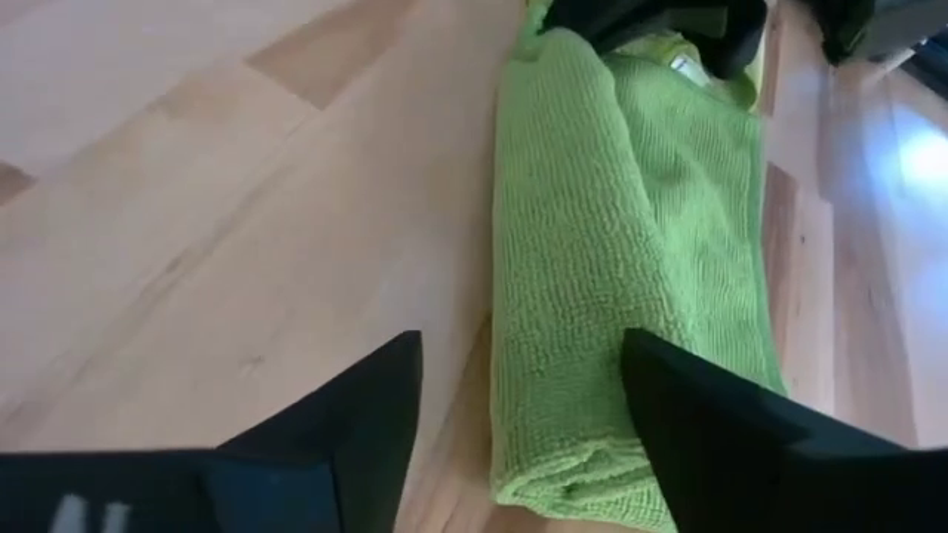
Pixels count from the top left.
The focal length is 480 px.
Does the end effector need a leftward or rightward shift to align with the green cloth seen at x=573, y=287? right
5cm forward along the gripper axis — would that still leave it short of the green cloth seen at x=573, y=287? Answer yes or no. no
